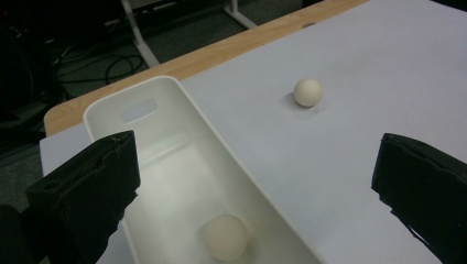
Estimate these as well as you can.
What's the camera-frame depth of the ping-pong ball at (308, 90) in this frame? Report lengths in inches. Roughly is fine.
13 inches
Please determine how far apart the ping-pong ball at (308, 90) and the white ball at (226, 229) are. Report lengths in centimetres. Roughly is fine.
21 centimetres
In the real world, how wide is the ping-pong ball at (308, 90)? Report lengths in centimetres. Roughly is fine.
4 centimetres
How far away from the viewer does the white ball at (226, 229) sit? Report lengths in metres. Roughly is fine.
0.22 metres
